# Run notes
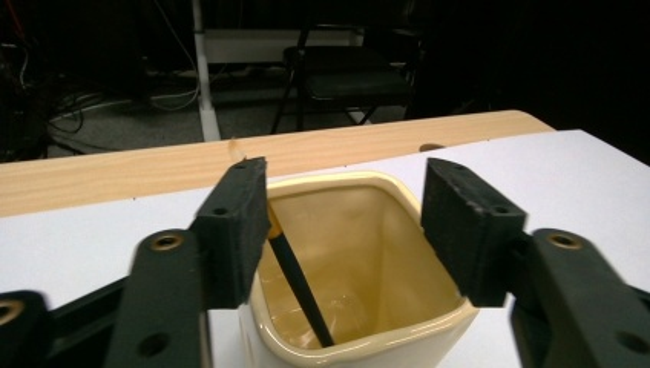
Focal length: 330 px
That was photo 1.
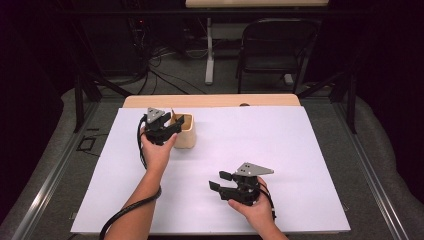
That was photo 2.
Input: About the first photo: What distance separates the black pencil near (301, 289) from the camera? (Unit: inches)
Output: It's roughly 4.9 inches from the lens.
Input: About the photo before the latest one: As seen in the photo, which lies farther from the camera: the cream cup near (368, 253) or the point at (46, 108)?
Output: I'd go with the point at (46, 108).
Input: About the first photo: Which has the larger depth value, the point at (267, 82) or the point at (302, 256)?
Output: I think the point at (267, 82).
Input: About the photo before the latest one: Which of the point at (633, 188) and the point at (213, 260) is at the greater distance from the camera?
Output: Farther: the point at (633, 188)
